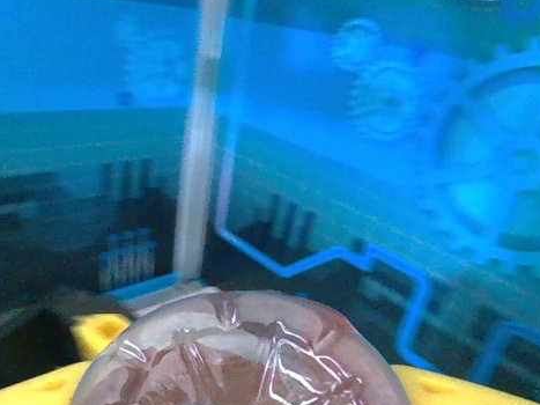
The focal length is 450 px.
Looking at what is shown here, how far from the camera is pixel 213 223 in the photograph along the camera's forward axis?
1041 millimetres

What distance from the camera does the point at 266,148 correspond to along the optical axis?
34.80 inches

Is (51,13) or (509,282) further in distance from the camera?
(51,13)

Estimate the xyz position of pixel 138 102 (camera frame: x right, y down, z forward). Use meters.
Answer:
(-0.256, -0.194, 0.872)

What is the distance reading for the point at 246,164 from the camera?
930 mm

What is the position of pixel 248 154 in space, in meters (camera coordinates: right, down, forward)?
(-0.045, -0.097, 0.922)

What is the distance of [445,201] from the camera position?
649 millimetres

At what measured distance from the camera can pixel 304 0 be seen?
768 mm

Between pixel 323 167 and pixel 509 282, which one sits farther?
pixel 323 167

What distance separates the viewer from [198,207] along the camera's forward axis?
1.05m

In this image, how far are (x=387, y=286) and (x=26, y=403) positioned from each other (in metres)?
0.71

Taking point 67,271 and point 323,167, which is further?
point 67,271

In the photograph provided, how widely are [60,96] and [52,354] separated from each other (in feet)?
2.16

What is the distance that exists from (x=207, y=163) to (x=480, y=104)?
0.58 meters

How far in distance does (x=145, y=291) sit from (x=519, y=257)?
0.78 meters

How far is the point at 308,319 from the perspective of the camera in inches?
3.28

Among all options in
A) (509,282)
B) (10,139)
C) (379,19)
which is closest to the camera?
(509,282)

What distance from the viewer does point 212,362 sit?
0.07 meters

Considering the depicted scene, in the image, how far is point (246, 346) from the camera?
7.7cm

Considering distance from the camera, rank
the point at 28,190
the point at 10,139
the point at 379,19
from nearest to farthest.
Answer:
the point at 379,19, the point at 10,139, the point at 28,190

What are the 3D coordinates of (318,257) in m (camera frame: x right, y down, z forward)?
(0.088, 0.100, 0.830)

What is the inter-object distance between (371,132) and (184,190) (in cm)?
47.6

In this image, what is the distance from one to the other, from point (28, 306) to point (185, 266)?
901 millimetres
